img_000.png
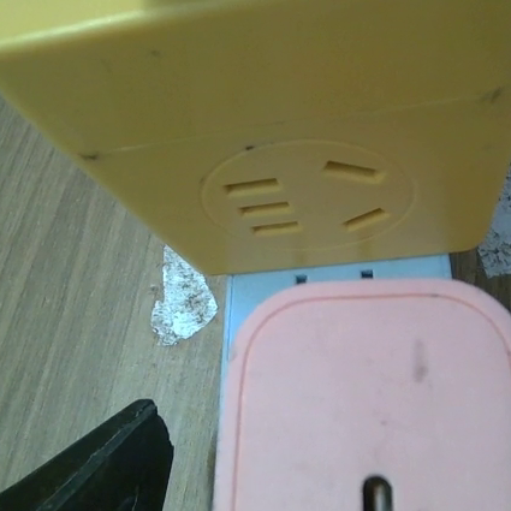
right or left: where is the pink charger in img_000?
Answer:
right
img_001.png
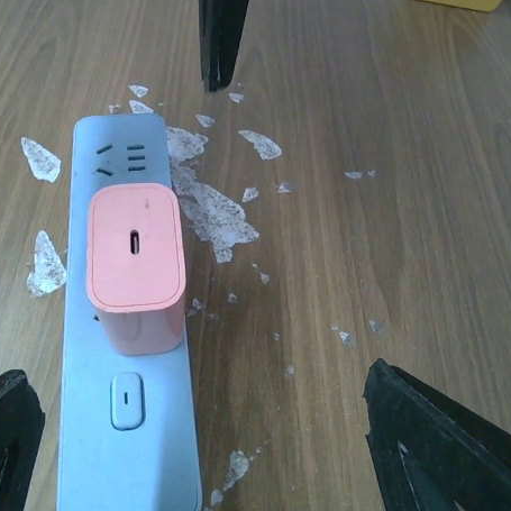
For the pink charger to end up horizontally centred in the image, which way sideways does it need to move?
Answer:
right
